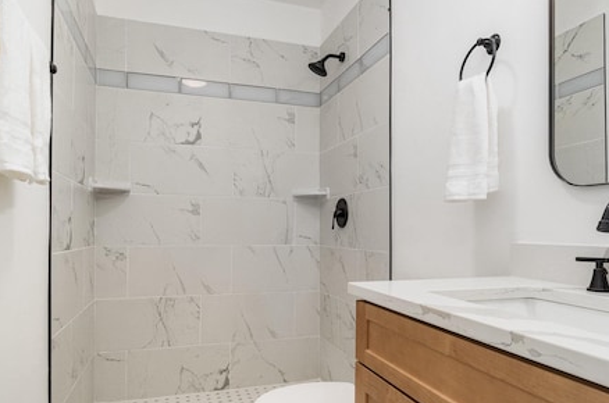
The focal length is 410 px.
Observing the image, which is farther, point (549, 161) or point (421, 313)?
point (549, 161)

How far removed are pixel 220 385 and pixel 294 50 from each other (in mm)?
2168

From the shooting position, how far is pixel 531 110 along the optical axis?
1.17 metres

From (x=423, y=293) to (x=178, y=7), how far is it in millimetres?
2335

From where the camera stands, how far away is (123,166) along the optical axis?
7.76 feet

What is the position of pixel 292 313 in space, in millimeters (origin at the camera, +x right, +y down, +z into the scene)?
(-76, 724, 2603)

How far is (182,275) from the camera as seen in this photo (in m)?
2.43

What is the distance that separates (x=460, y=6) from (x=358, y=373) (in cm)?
127

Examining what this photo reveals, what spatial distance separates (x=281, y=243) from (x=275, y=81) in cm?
104

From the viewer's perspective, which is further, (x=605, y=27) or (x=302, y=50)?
(x=302, y=50)

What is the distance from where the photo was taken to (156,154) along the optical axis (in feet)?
7.94

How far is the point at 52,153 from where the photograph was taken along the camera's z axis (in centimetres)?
155

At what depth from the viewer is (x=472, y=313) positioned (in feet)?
2.35

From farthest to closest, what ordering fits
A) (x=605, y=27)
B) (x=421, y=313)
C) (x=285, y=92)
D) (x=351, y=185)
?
(x=285, y=92)
(x=351, y=185)
(x=605, y=27)
(x=421, y=313)

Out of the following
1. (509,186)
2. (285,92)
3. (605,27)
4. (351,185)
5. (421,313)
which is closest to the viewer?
(421,313)

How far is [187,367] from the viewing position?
7.86ft

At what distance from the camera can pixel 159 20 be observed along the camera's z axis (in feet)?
8.14

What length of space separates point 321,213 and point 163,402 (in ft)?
4.78

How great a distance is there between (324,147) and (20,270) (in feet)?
5.97

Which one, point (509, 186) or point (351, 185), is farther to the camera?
point (351, 185)

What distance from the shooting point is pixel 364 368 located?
1.02 meters

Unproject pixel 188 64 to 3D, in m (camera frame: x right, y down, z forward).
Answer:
(-0.70, -0.82, 2.51)

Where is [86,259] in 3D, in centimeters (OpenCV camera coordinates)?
(-112, 30, 210)
